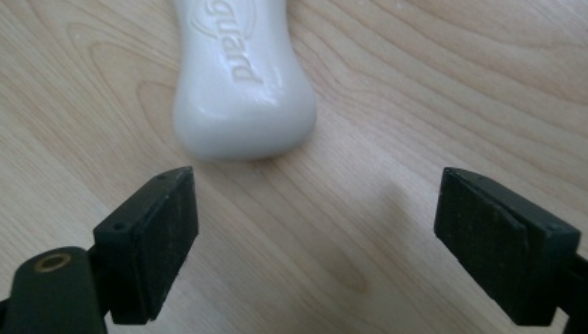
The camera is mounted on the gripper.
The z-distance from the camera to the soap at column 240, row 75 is 98 millimeters.
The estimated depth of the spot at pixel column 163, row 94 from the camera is 131 millimeters.
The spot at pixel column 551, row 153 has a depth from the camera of 121 millimeters.
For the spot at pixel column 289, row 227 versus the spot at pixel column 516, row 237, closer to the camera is the spot at pixel column 516, row 237.
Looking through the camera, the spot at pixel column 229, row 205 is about 124 millimeters away.
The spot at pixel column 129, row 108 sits 131 millimeters from the camera.
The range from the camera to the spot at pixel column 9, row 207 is 128 millimeters.
